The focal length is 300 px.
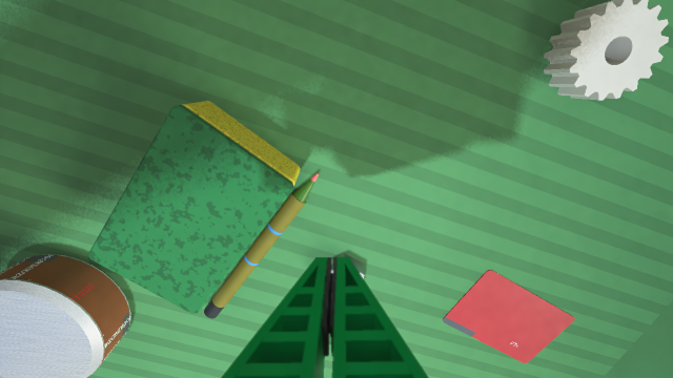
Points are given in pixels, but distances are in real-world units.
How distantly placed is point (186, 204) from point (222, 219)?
0.019 m

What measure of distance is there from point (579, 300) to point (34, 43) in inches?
14.87

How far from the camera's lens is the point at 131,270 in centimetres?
16.0

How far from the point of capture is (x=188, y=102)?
0.546ft

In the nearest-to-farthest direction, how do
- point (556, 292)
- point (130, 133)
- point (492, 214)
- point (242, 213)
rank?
point (242, 213) → point (130, 133) → point (492, 214) → point (556, 292)

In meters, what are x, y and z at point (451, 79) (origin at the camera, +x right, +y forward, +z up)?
(0.064, 0.164, 0.061)

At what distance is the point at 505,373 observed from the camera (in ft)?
0.793

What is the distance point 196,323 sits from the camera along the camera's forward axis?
0.221 m

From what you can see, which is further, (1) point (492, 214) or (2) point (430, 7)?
(1) point (492, 214)

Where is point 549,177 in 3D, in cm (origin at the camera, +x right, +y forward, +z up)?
(13.2, 18.4, 0.7)

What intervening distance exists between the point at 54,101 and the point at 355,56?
0.558 feet

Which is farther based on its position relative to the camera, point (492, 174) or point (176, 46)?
point (492, 174)

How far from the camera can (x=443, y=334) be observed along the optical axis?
0.744 feet

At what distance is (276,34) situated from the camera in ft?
0.509

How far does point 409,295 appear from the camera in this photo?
21.4 cm

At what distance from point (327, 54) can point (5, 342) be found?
0.846ft

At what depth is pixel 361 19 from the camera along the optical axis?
0.503 feet
